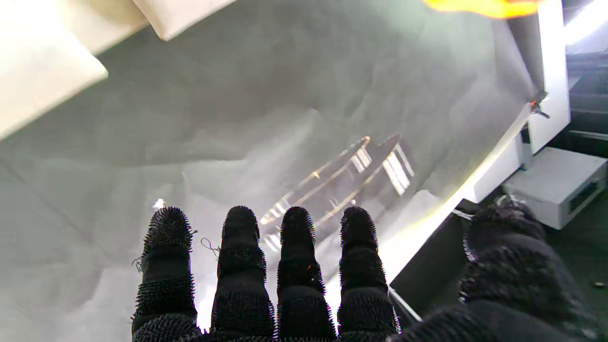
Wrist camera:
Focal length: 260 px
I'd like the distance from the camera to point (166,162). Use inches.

20.8 inches

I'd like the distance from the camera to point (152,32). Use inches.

20.3 inches

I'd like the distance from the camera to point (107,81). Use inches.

19.1 inches

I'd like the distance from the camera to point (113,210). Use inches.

19.8 inches

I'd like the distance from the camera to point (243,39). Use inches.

23.0 inches

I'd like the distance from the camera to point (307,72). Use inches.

25.5 inches

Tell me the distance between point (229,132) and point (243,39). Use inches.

8.4 inches

